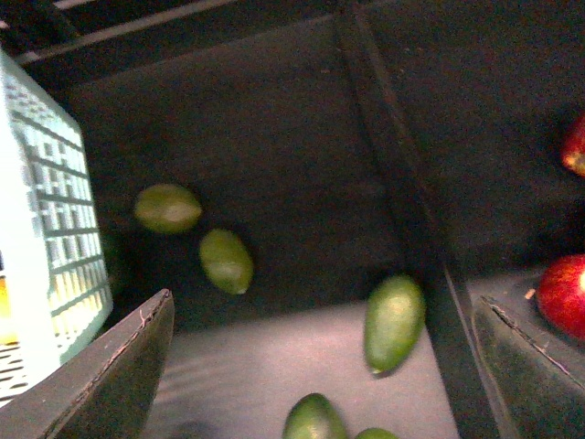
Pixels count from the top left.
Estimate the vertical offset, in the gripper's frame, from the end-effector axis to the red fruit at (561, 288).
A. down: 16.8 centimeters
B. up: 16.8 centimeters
A. down: 16.8 centimeters
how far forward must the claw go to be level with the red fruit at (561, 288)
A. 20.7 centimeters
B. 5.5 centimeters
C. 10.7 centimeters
A. 20.7 centimeters
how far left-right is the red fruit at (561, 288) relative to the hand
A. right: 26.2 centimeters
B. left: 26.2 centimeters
A. right: 26.2 centimeters
